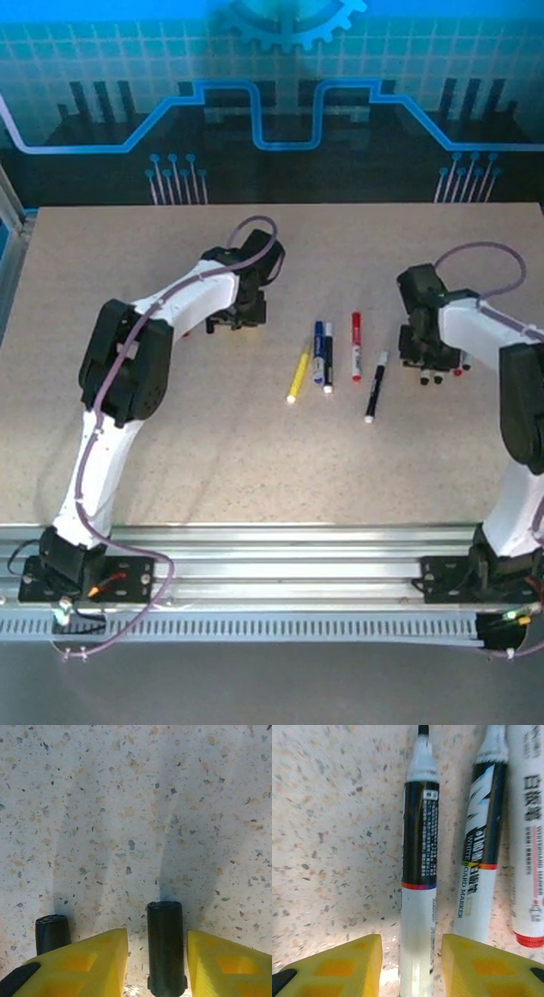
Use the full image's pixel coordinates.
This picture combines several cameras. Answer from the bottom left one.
is the camera less than 50 millimetres away from the black pen cap near x=165, y=924
[A] No
[B] Yes
[A] No

Is the point at x=85, y=946 less than 170 millimetres away from where the picture was taken?
[A] No
[B] Yes
[B] Yes

Estimate the distance between the camera and the point at x=157, y=746.
[A] 192 millimetres
[B] 94 millimetres
[C] 391 millimetres
[B] 94 millimetres

Check whether the distance from the camera to the point at x=84, y=928 exceeds 230 millimetres.
[A] No
[B] Yes
[A] No

Check whether the distance from the camera to the point at x=102, y=794 exceeds 60 millimetres.
[A] Yes
[B] No
[A] Yes

Give me the depth of the point at x=197, y=912.
[A] 57 millimetres
[B] 277 millimetres
[C] 163 millimetres
[D] 97 millimetres
[D] 97 millimetres

Find the depth of the point at x=124, y=849.
[A] 52 millimetres
[B] 101 millimetres
[B] 101 millimetres

